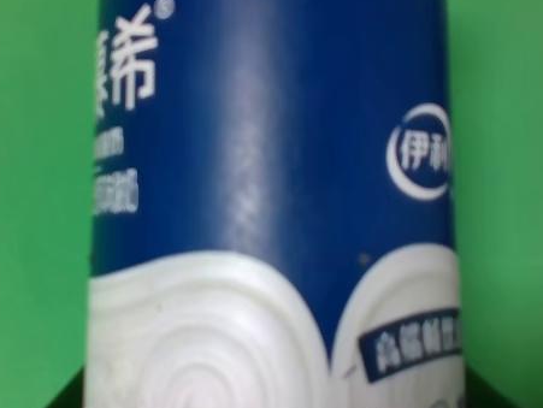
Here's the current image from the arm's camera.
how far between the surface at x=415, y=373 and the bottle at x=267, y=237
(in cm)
Estimated: 2.2 cm.
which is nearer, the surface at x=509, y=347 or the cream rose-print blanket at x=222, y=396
I don't see any cream rose-print blanket in this image.
